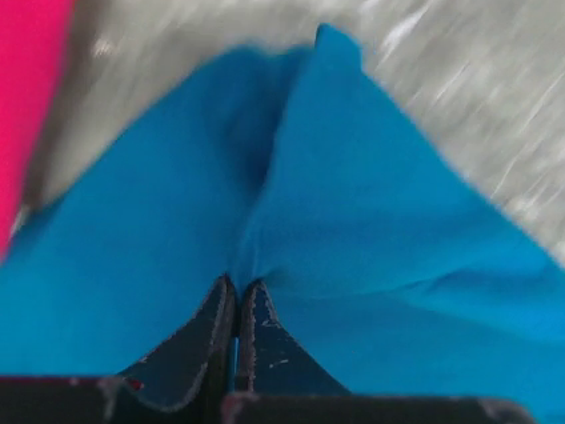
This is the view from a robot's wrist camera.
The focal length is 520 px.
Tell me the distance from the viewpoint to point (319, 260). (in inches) around 9 in
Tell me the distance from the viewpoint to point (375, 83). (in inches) around 8 in
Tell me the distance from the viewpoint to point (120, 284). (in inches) around 8 in
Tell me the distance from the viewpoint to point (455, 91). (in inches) around 8 in
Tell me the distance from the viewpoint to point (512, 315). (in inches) around 10 in
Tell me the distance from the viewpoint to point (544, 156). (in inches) around 9 in
